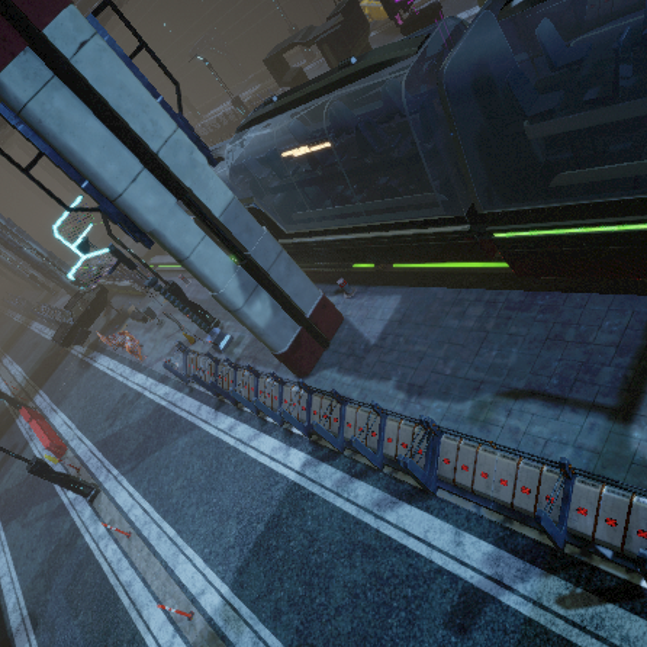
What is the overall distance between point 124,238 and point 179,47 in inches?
821

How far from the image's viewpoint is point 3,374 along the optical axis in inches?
1352

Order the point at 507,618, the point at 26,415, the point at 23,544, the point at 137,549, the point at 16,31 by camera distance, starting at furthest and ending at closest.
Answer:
the point at 26,415 > the point at 23,544 > the point at 137,549 > the point at 16,31 > the point at 507,618

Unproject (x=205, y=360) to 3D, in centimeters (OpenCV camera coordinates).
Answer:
(-407, 132, 1563)

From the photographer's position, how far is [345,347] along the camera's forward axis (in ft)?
42.5

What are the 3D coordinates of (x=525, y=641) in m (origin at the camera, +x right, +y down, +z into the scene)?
(2.92, 4.63, 6.42)

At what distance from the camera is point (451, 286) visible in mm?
13371

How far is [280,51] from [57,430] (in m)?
21.4

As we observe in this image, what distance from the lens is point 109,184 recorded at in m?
9.24

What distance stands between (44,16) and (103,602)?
13.6 m

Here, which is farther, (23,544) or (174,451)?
(23,544)

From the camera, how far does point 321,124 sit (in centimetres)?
2578

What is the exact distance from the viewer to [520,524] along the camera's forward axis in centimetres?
748

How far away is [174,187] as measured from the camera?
9.97 m

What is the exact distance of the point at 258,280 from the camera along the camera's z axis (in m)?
11.6

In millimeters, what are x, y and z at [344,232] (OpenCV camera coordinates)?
(525, -2363, 12853)

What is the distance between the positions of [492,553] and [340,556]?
2992 mm

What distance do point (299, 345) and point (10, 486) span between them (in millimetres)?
17747

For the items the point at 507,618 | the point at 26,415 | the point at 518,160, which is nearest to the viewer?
the point at 507,618

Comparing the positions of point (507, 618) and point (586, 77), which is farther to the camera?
point (586, 77)

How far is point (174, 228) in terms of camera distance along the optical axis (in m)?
10.2

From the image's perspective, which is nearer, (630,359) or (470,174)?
(630,359)

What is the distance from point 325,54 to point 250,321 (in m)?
16.3
